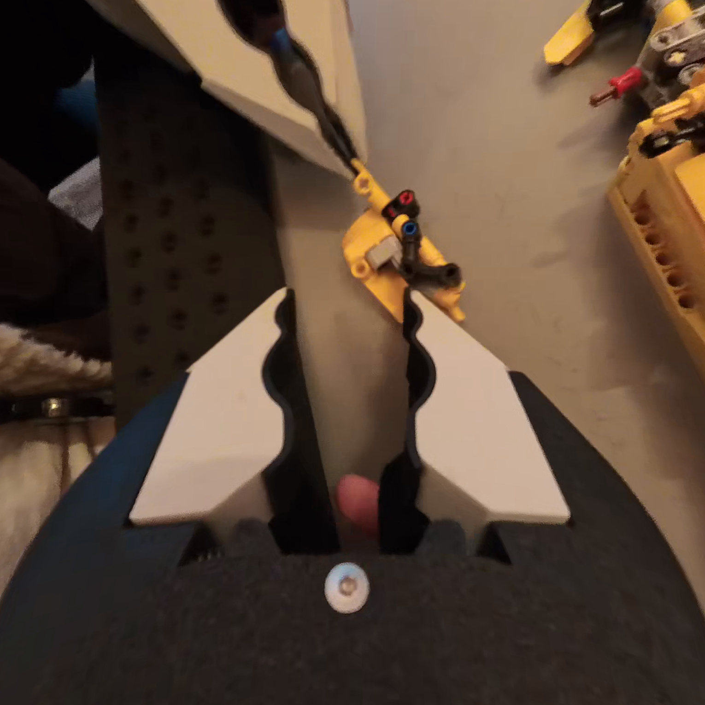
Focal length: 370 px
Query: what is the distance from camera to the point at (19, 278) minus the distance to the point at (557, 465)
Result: 116 mm
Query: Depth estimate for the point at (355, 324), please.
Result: 168 mm
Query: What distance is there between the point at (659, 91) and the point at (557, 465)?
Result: 137 mm
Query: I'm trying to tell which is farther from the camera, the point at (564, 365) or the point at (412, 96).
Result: the point at (412, 96)
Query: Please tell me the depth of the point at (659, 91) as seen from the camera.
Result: 120 mm
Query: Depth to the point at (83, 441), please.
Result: 203 mm
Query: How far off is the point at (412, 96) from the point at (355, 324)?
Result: 114 mm
